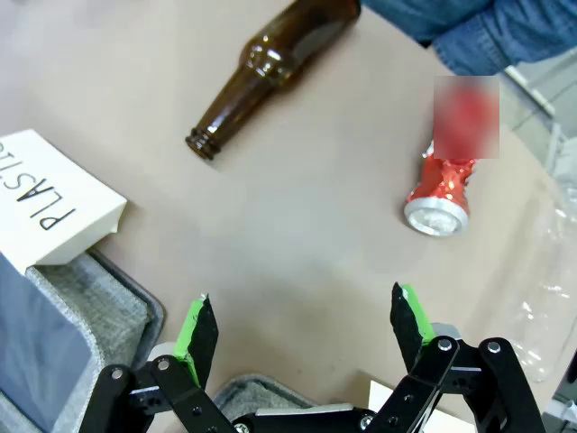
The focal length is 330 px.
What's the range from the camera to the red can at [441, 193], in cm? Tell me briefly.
The distance between the lens and the red can at [441, 193] is 22 cm.

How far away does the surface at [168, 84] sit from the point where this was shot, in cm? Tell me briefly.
From where the picture was taken, the surface at [168, 84] is about 25 cm away.

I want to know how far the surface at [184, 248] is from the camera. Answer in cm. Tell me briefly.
The camera is separated from the surface at [184, 248] by 24 cm.

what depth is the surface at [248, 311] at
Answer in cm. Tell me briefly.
The surface at [248, 311] sits 24 cm from the camera.

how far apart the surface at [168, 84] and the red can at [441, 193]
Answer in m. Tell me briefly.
The surface at [168, 84] and the red can at [441, 193] are 0.24 m apart.

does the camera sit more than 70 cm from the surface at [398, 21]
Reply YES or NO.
NO.

